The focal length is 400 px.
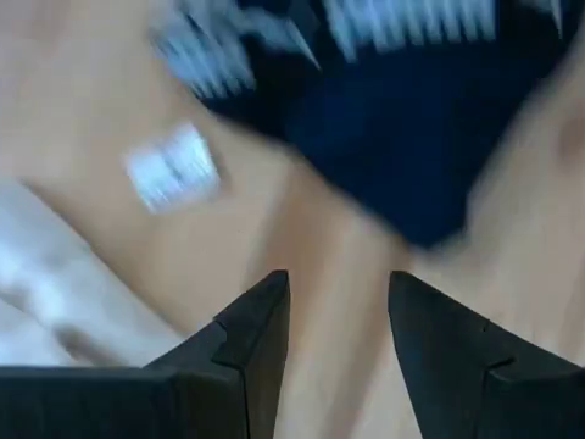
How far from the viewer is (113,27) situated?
259 mm

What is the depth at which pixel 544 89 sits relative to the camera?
0.736 feet

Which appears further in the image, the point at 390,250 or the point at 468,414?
the point at 390,250

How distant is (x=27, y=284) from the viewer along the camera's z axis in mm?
209

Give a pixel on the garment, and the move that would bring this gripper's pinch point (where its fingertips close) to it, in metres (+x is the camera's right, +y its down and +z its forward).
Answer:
(404, 122), offset (0.049, -0.075, 0.113)

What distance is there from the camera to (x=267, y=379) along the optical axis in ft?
0.241

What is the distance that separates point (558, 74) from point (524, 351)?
227 millimetres

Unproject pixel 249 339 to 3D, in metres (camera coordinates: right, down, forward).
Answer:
(-0.007, 0.020, 0.066)

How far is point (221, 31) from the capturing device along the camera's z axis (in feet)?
0.777

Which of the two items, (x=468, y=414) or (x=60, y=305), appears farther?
(x=60, y=305)

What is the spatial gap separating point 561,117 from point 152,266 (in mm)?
258

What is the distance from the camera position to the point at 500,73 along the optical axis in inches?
8.57

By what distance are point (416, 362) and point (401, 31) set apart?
19.5 cm

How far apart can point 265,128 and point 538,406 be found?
8.35 inches

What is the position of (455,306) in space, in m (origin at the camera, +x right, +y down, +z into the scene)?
(0.034, 0.018, 0.081)

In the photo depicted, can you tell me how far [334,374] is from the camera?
0.225m

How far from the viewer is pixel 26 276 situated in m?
0.210

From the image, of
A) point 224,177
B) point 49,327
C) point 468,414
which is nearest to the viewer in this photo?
point 468,414
